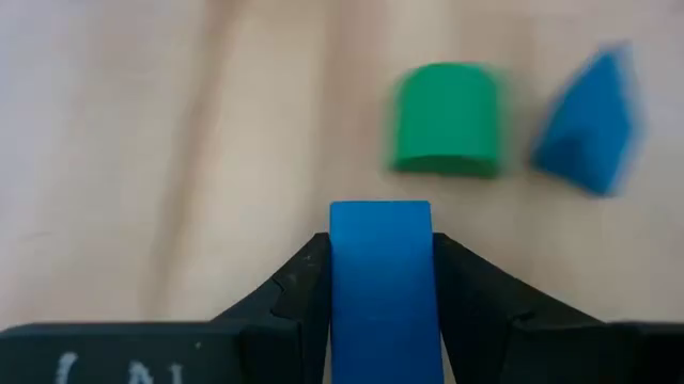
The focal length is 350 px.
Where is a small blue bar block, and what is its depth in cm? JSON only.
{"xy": [382, 280], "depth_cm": 8.6}
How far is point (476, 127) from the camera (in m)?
0.091
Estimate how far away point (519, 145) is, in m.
0.103
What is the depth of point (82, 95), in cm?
11.6
